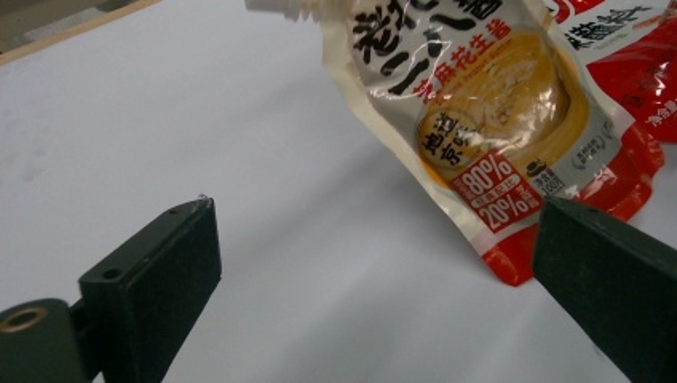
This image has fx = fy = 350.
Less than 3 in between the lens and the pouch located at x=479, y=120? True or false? false
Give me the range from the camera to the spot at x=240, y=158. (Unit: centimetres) 21 cm
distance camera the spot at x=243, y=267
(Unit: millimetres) 163 mm
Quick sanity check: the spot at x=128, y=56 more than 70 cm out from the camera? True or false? false
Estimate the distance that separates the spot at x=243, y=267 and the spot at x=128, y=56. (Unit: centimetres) 25 cm
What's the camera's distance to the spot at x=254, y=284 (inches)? 6 in
